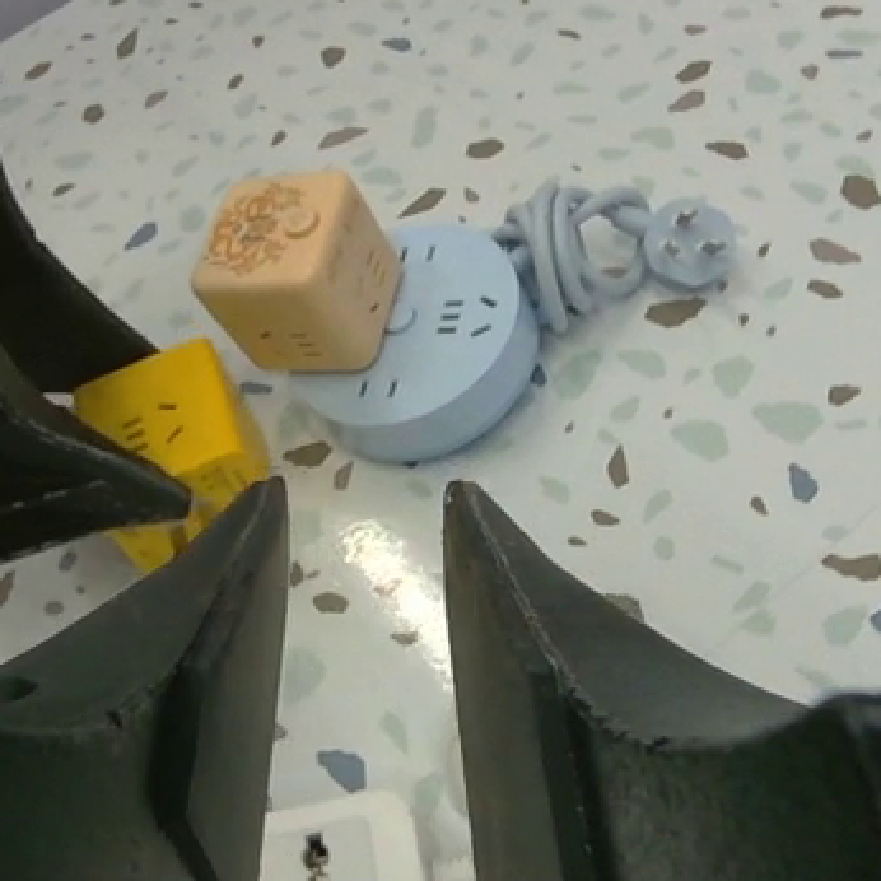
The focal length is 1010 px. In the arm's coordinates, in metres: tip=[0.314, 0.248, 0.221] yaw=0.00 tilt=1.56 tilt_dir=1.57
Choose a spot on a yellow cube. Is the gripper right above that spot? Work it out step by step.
Yellow cube: at (174, 406)
Spot straight below the gripper: (526, 860)
Error right in the image ≈ -0.106 m
Error up in the image ≈ 0.144 m
Image right, in the arm's axes = (cos(yaw), sin(yaw)) = (cos(0.00), sin(0.00)) = (1.000, 0.000)
Image up, in the arm's axes = (-sin(yaw), cos(yaw)) = (0.000, 1.000)
Move = error right * image right + error up * image up = -0.106 * (1.000, 0.000) + 0.144 * (0.000, 1.000) = (-0.106, 0.144) m
Goal = tip + move = (0.314, 0.248) + (-0.106, 0.144) = (0.208, 0.392) m
Length of the move = sqrt((-0.106)^2 + 0.144^2) = 0.179 m
Lined up (within 0.02 m)? 0.179 >= 0.02, so no
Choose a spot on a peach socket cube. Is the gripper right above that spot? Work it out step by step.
Peach socket cube: at (296, 273)
Spot straight below the gripper: (526, 860)
Error right in the image ≈ -0.052 m
Error up in the image ≈ 0.171 m
Image right, in the arm's axes = (cos(yaw), sin(yaw)) = (cos(0.00), sin(0.00)) = (1.000, 0.000)
Image up, in the arm's axes = (-sin(yaw), cos(yaw)) = (0.000, 1.000)
Move = error right * image right + error up * image up = -0.052 * (1.000, 0.000) + 0.171 * (0.000, 1.000) = (-0.052, 0.171) m
Goal = tip + move = (0.314, 0.248) + (-0.052, 0.171) = (0.262, 0.419) m
Length of the move = sqrt((-0.052)^2 + 0.171^2) = 0.179 m
Lined up (within 0.02 m)? 0.179 >= 0.02, so no
